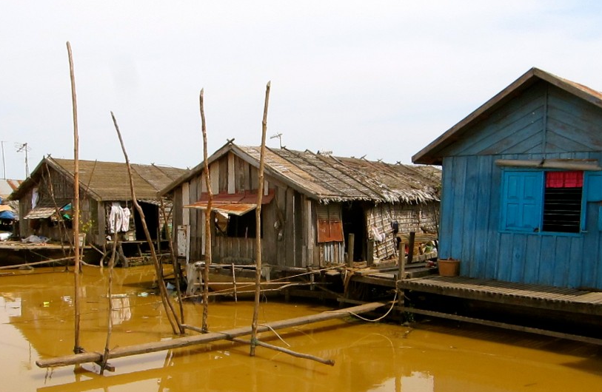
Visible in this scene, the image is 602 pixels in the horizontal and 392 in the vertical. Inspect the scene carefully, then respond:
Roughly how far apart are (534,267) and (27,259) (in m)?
16.7

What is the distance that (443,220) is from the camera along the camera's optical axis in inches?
467

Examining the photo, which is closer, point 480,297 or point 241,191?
point 480,297

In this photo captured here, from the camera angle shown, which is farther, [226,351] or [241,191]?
[241,191]

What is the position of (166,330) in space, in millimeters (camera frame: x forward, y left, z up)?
(11016, 2559, -2580)

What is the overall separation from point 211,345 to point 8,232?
64.5 ft

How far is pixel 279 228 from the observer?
45.2ft

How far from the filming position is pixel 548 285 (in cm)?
1033

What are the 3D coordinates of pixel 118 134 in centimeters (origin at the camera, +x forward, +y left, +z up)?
(899, 282, 95)

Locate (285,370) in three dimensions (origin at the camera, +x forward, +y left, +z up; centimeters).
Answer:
(858, 23, -258)

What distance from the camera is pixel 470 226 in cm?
1140

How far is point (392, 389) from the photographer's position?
7.90m

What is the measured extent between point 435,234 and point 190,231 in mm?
6810

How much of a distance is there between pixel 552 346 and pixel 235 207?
7.13m

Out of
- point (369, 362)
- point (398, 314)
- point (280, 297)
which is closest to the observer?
point (369, 362)

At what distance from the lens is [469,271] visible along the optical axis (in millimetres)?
11446

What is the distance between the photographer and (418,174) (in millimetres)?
19840

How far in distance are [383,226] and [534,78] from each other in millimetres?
6111

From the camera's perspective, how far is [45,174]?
73.2ft

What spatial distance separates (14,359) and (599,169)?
9856 mm

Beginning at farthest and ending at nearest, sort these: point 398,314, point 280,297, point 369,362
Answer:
point 280,297 → point 398,314 → point 369,362

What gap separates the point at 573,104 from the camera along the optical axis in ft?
33.2
